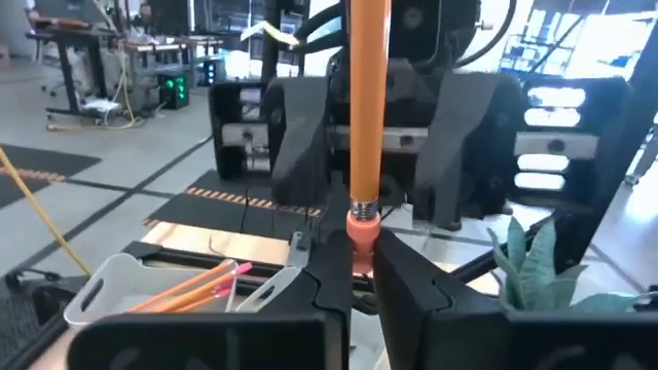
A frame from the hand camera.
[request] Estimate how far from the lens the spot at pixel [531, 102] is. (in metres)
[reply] 0.14
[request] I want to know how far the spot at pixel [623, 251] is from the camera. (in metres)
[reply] 2.73
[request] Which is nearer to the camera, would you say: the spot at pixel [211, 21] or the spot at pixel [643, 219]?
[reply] spot at pixel [643, 219]
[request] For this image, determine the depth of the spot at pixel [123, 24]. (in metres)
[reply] 3.82
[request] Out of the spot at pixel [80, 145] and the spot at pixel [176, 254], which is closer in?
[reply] spot at pixel [176, 254]
